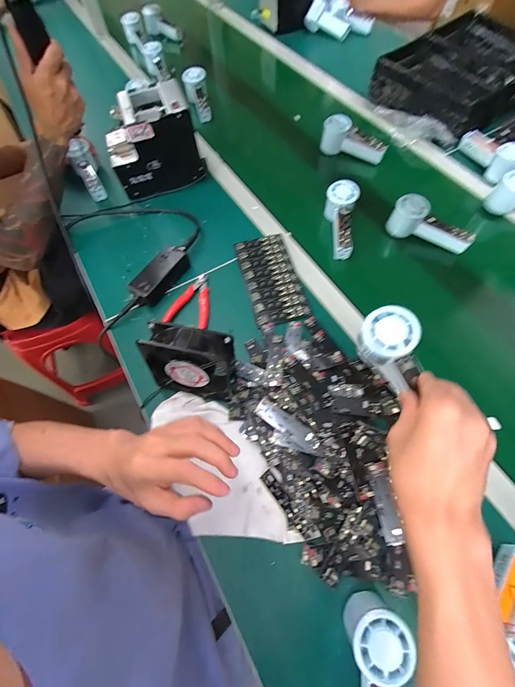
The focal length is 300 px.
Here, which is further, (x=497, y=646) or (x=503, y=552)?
(x=503, y=552)

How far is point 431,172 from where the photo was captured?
0.720 m

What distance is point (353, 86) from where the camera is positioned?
3.917 feet

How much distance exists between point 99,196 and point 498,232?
2.947 feet

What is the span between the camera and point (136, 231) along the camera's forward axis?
657 millimetres

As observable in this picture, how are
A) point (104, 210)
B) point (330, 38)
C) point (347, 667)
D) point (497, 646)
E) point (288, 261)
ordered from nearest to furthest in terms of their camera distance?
point (497, 646) → point (347, 667) → point (288, 261) → point (104, 210) → point (330, 38)

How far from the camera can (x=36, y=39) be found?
1.713ft

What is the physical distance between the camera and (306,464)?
393mm

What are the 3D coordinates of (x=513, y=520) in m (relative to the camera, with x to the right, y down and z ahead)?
(0.334, 0.231, 0.390)

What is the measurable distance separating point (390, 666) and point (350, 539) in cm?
10.7

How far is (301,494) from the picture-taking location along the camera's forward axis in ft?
1.292

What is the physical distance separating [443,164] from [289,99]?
0.822m

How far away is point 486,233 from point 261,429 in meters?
0.672

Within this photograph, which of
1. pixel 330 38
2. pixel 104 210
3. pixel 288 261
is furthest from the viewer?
pixel 330 38

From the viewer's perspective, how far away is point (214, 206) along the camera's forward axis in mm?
662

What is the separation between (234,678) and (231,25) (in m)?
1.949

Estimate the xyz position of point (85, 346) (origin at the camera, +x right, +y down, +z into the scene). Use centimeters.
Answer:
(-81.5, 1.4, 141.9)

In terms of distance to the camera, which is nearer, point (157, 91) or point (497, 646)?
point (497, 646)

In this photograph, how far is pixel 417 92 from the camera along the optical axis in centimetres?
72.1

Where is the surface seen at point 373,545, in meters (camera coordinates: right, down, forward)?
(0.139, 0.241, 0.358)

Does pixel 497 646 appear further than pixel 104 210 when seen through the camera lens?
No

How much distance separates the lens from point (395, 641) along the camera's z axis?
0.287 m

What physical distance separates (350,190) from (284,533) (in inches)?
23.43
